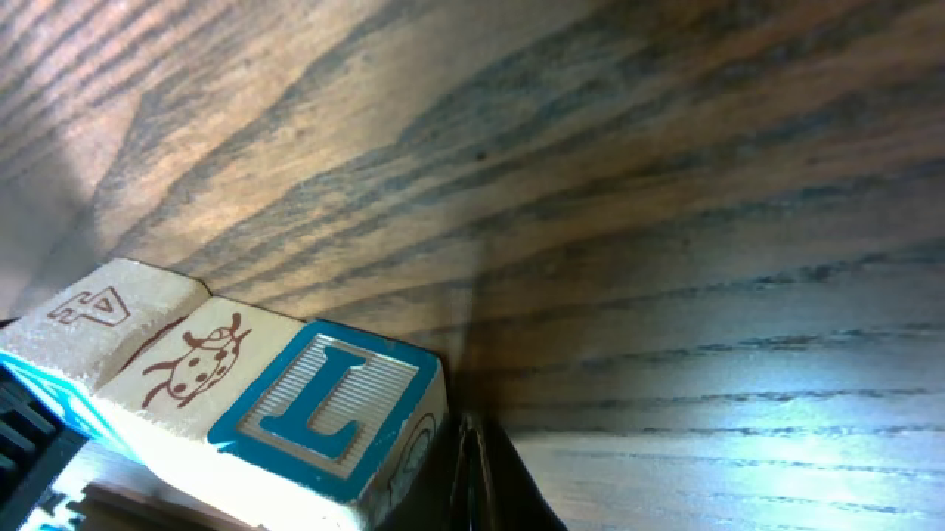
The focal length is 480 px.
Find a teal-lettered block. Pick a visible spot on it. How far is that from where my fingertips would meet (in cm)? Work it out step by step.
Where the fingertips would meet: pixel (467, 439), depth ~ 9.5 cm
Teal-lettered block: pixel (332, 421), depth ~ 7.9 cm
Forward = object depth - fingertip depth = 7.9 - 9.5 = -1.6 cm
Right of the fingertips ~ -2.2 cm
Down from the fingertips ~ -0.9 cm
Distance = sqrt(forward**2 + right**2 + down**2) = sqrt((-1.6)**2 + (-2.2)**2 + (-0.9)**2) = 2.9 cm
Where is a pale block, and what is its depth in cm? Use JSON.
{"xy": [80, 337], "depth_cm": 9.6}
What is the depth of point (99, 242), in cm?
11.7
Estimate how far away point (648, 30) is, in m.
0.04
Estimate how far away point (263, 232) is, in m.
0.09
